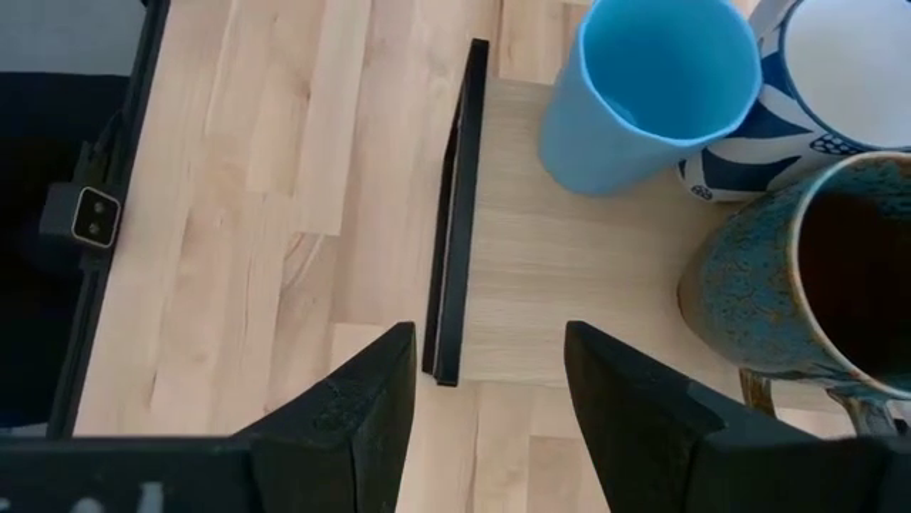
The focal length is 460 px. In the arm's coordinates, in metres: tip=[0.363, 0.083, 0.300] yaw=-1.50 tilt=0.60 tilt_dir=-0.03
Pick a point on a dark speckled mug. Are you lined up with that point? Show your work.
Dark speckled mug: pixel (833, 271)
Spot straight below the gripper: (455, 356)
Offset right in the image ≈ 0.207 m
Offset up in the image ≈ 0.046 m
Image right, in the arm's axes = (cos(yaw), sin(yaw)) = (cos(-1.50), sin(-1.50)) = (0.071, -0.997)
Image up, in the arm's axes = (-sin(yaw), cos(yaw)) = (0.997, 0.071)
Move = offset right × image right + offset up × image up = 0.207 × (0.071, -0.997) + 0.046 × (0.997, 0.071) = (0.061, -0.203) m
Target = tip + move = (0.363, 0.083) + (0.061, -0.203) = (0.424, -0.120) m
Length of the move = √(0.061² + (-0.203)²) = 0.212 m
Lined up (within 0.02 m)? 0.212 ≥ 0.02, so no
